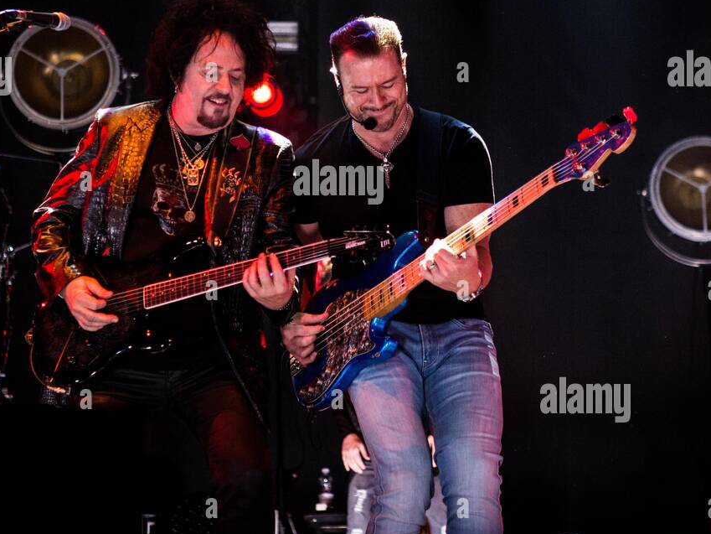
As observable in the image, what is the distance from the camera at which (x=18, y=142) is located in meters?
6.19

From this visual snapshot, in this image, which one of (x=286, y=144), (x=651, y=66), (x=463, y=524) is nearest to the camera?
(x=463, y=524)

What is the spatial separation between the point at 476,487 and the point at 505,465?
2.71 meters

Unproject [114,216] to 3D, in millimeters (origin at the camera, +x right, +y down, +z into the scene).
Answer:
(-915, -191, 4032)

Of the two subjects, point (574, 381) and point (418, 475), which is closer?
point (418, 475)

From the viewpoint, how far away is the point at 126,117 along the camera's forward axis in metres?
4.24

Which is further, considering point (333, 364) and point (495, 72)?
point (495, 72)

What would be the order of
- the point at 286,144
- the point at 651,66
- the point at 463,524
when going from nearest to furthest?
the point at 463,524, the point at 286,144, the point at 651,66

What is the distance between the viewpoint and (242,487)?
355 centimetres

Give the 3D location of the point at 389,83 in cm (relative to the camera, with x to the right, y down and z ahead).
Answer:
(13, -70, 404)

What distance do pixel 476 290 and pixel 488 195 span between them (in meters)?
0.45

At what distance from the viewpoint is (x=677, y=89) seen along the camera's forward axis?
611cm

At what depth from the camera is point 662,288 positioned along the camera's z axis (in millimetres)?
6228

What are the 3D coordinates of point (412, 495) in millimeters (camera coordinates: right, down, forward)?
(187, 753, 3557)

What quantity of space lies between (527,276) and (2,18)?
3.21 meters

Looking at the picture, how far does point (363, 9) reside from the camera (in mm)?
6042

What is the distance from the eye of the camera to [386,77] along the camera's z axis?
13.2ft

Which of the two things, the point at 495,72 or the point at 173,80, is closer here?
the point at 173,80

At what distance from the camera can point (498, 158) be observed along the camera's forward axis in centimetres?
607

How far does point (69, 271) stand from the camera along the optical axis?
154 inches

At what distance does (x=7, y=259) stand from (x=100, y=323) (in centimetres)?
232

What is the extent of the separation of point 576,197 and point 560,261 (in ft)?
1.26

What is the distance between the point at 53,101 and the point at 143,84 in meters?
0.59
